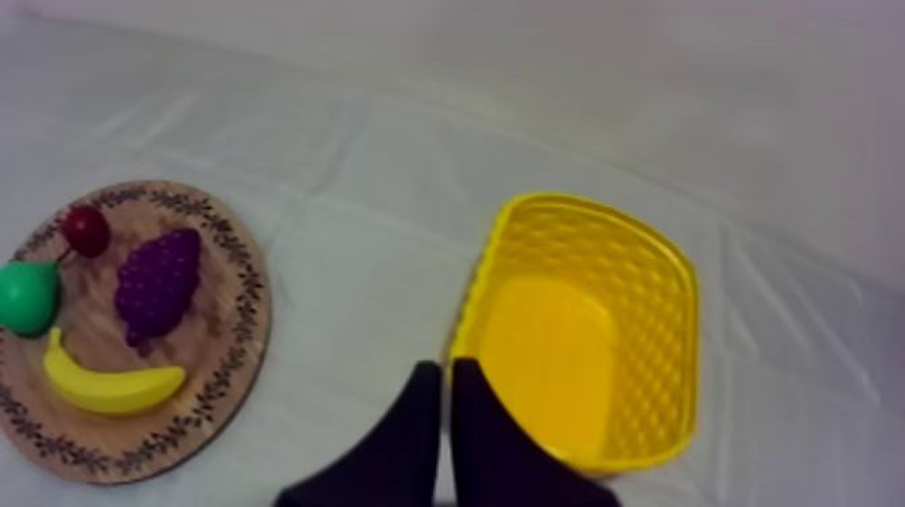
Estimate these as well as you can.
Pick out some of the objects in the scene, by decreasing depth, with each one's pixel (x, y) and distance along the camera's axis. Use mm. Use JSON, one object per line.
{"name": "yellow plastic basket", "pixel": [581, 316], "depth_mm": 485}
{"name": "round wooden plate", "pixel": [221, 343], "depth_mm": 394}
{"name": "red toy cherry", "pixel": [85, 228], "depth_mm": 392}
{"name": "purple toy grapes", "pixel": [158, 282], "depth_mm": 370}
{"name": "green toy pear", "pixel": [28, 290], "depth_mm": 333}
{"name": "yellow toy banana", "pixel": [127, 393], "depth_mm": 329}

